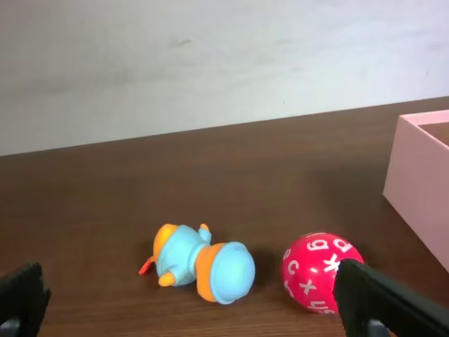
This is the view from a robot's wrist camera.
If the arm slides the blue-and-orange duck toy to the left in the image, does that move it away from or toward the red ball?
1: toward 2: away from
2
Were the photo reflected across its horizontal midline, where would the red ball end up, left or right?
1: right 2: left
1
